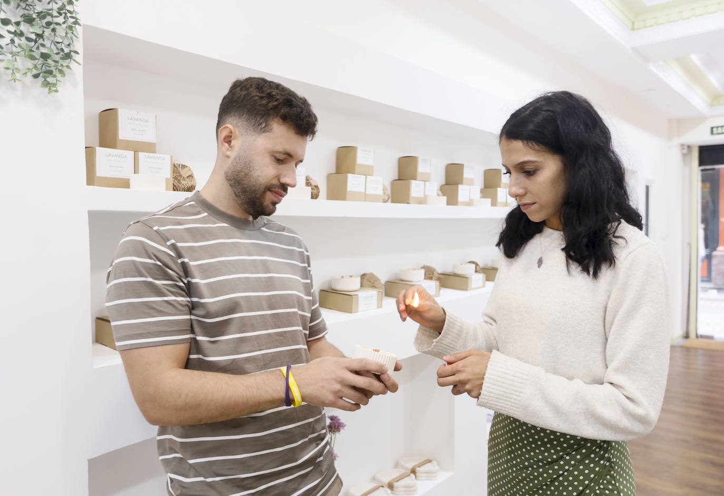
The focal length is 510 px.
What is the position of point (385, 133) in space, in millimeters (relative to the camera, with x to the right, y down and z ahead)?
(122, -597, 2654)

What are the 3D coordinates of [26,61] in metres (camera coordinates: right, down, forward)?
(-0.80, -0.45, 1.22)

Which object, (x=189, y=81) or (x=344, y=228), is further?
(x=344, y=228)

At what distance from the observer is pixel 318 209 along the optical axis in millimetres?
1999

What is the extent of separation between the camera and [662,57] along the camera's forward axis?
4215mm

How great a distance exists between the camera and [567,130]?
1219 mm

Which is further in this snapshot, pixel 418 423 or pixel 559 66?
pixel 559 66

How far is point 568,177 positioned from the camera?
4.11 ft

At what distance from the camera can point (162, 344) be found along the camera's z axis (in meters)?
1.04

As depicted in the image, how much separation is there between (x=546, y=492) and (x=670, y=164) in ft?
22.5

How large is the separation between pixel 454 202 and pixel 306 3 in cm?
132

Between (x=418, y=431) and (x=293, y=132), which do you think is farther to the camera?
(x=418, y=431)

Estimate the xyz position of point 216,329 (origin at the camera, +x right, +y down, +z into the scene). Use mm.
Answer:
(-327, 185, 1147)

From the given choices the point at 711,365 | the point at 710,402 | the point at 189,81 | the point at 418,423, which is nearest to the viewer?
the point at 189,81

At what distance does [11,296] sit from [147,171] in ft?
1.78

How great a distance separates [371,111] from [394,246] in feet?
2.50

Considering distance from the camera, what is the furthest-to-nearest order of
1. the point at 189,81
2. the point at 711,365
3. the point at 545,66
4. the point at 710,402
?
1. the point at 711,365
2. the point at 710,402
3. the point at 545,66
4. the point at 189,81

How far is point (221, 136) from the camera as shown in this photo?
1.30 m

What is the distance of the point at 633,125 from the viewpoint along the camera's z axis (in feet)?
18.4

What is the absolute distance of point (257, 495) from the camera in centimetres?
116

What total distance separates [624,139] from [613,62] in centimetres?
125

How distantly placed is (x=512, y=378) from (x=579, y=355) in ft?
0.60

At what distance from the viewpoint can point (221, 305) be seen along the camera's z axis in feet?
3.75
